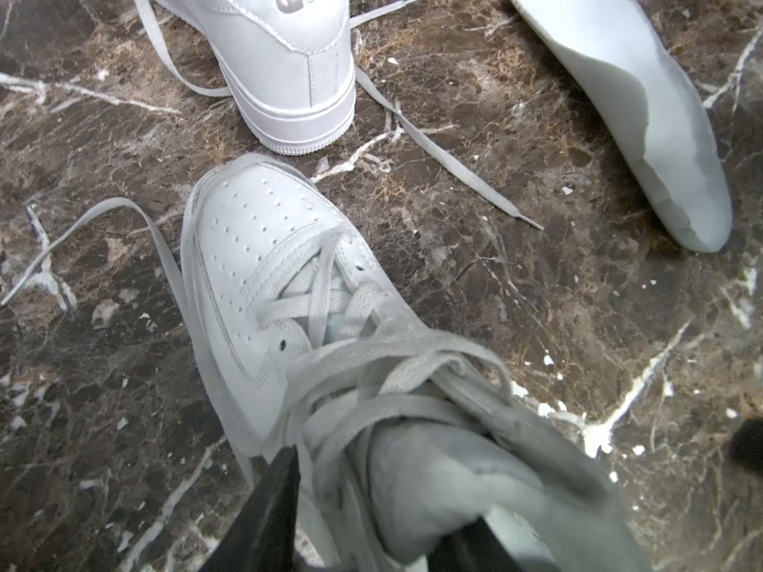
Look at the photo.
The straight-line distance between the gripper tips and the soft grey padded tongue at (438,475) is 3.9 cm.
